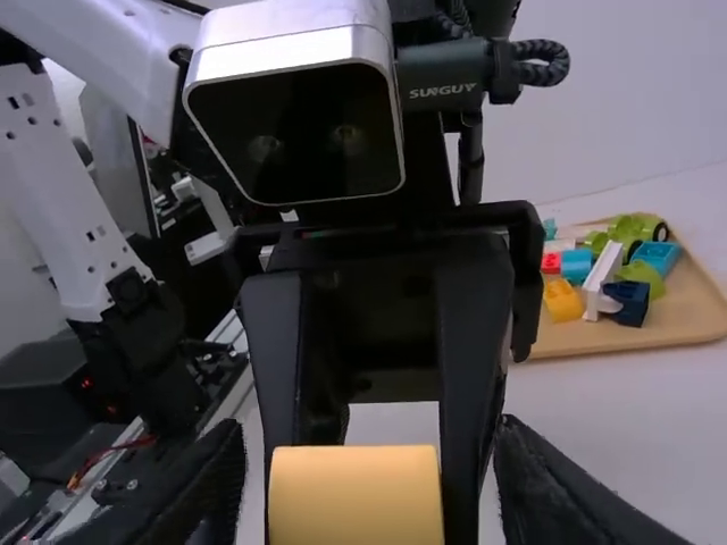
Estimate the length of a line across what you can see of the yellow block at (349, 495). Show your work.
Physical size ≈ 3.3 cm
Endpoints: (269, 495), (441, 495)
Size in pixels = 441 − 269 = 172 px
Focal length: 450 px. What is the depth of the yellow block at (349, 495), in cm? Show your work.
Distance = focal length × physical size ÷ size in pixels = 450 × 3.3 ÷ 172 = 8.6 cm
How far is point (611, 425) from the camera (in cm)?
34.3
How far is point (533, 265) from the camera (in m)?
0.142
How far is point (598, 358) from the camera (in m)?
0.408
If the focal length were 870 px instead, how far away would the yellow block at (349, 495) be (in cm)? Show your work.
Distance = focal length × physical size ÷ size in pixels = 870 × 3.3 ÷ 172 = 16.7 cm
